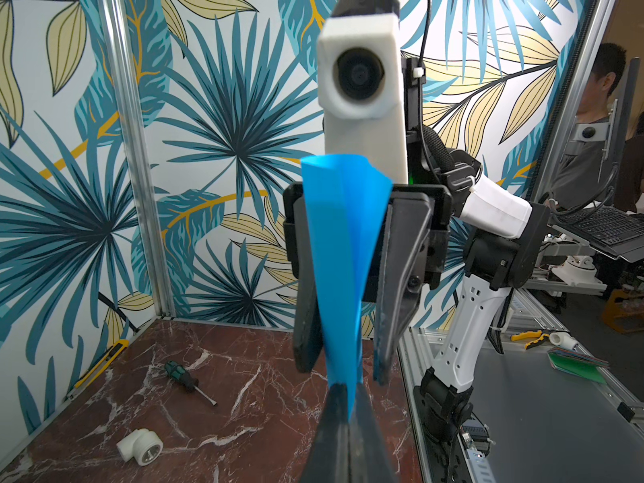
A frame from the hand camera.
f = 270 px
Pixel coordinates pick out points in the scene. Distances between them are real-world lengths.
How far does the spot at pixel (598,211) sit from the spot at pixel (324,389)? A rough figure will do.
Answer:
Looks like 0.87 m.
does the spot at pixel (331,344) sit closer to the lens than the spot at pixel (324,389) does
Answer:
yes
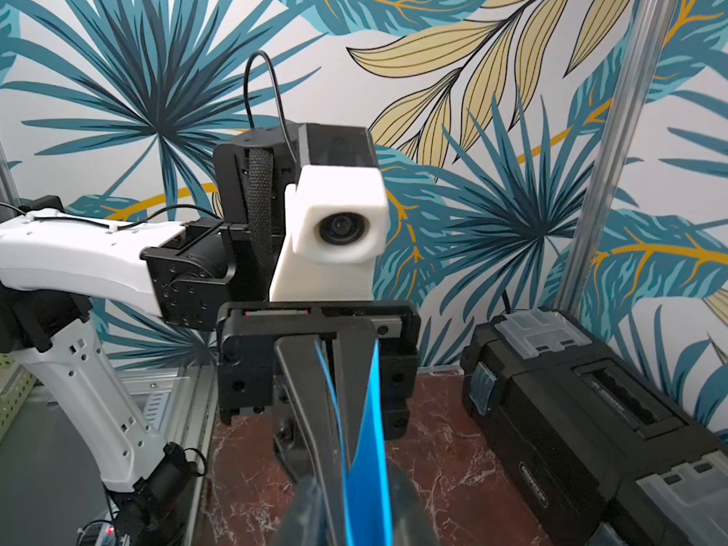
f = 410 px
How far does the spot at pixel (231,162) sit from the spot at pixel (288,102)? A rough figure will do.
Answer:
Looks like 0.42 m.
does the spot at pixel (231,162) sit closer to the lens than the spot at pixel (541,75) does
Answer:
yes
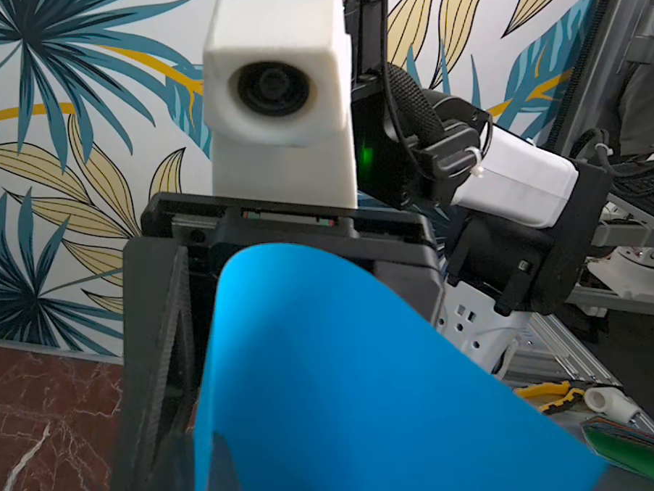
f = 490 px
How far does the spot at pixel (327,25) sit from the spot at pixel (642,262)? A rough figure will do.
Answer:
Looks like 1.48 m.
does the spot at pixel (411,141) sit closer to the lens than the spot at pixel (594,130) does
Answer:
yes
